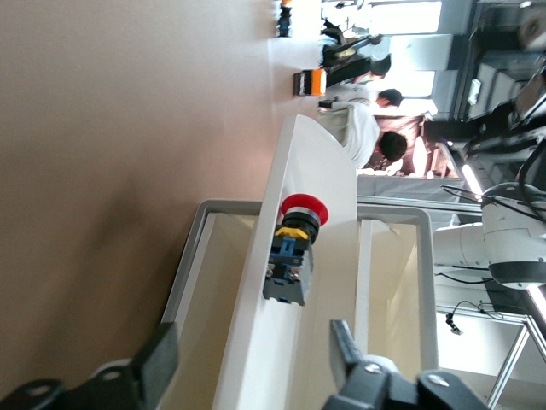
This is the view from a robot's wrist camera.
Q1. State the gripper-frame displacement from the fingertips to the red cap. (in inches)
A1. Estimate: 1.6 in to the right, 2.2 in up and 4.6 in forward.

